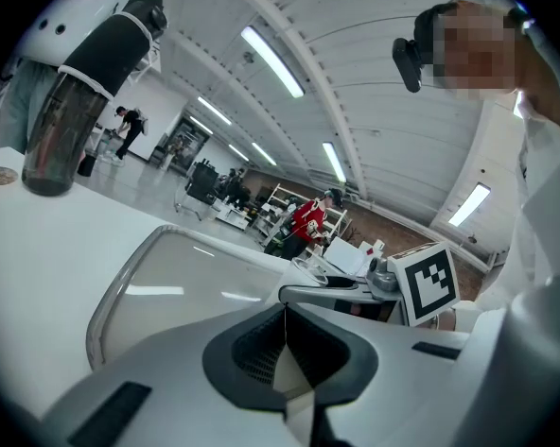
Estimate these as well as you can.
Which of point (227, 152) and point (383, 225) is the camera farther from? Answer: That would be point (227, 152).
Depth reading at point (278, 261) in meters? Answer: 0.45 metres.
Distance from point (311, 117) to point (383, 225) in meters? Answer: Best guess: 3.19 metres.
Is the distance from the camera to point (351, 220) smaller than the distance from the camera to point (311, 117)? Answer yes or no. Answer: no
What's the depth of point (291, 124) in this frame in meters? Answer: It's roughly 3.11 metres from the lens.
